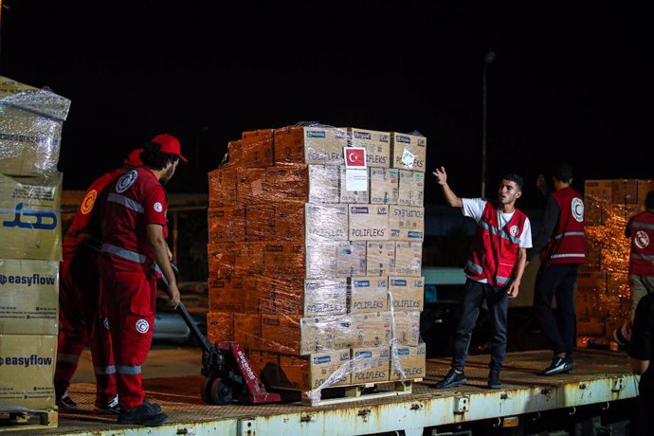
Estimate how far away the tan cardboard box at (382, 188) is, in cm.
687.5
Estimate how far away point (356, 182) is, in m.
6.66
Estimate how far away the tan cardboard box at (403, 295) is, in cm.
702.3
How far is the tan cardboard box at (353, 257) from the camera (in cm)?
666.0
